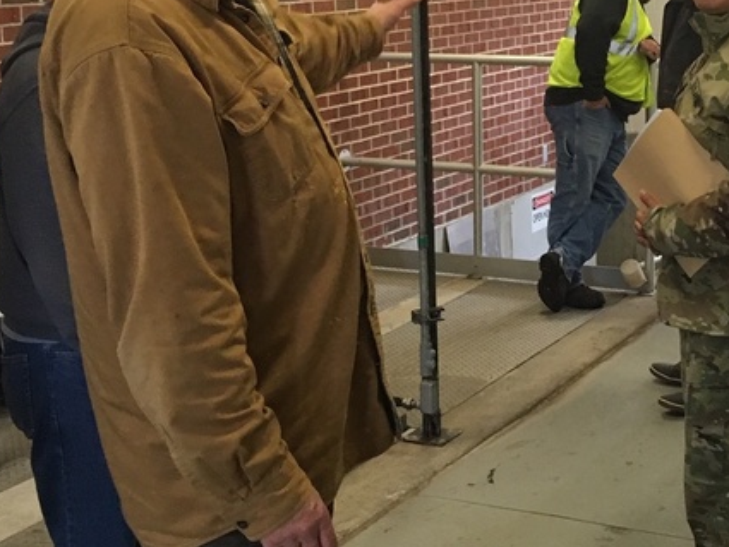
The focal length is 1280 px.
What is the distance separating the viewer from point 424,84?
11.7 feet

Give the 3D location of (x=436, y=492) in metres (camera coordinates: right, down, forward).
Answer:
(0.20, 0.61, 3.60)

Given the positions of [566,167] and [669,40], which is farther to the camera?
[566,167]

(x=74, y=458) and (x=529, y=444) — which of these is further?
(x=529, y=444)

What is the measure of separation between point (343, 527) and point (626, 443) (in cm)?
97

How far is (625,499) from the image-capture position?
348cm

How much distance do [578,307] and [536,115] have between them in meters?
3.20

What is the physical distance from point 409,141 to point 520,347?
2292mm

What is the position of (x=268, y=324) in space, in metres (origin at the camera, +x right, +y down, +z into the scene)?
(-0.12, 0.06, 1.64)

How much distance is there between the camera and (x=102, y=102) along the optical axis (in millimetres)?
1479

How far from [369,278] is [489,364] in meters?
2.89

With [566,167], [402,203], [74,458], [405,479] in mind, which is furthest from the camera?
[402,203]

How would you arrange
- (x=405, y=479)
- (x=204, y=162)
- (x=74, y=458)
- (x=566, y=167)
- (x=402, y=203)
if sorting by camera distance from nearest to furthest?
(x=204, y=162), (x=74, y=458), (x=405, y=479), (x=566, y=167), (x=402, y=203)

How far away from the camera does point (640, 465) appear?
3698 mm

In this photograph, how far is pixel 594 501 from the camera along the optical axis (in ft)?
11.4

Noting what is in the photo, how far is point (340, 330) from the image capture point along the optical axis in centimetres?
169

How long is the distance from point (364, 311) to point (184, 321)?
0.34m

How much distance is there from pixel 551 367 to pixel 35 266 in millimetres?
2727

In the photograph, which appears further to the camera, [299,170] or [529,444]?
[529,444]

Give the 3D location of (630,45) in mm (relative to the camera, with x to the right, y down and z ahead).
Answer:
(1063, -915, 5009)

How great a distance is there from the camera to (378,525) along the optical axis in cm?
343

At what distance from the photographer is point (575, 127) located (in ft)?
17.0

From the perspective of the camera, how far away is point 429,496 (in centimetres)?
358
